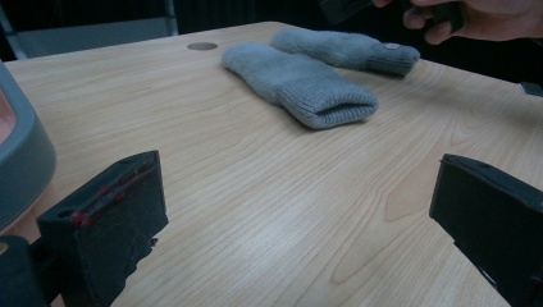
the spot at pixel x=245, y=30 depth estimate = 22 inches
the spot at pixel x=334, y=179 camera range = 8 inches
the spot at pixel x=398, y=220 camera range = 7 inches
the spot at pixel x=241, y=196 depth estimate = 7 inches
the spot at pixel x=442, y=91 z-depth = 14 inches
the spot at pixel x=16, y=127 depth from viewpoint = 3 inches
estimated 3D distance, the spot at pixel x=245, y=30 to the spot at pixel x=334, y=179 = 18 inches
the spot at pixel x=307, y=82 range from camera = 11 inches
